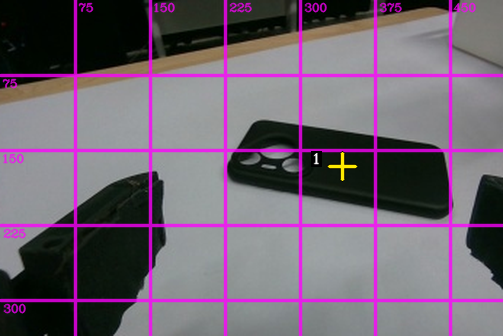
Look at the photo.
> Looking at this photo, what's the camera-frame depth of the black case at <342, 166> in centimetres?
24.0
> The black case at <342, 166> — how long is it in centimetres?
16.0
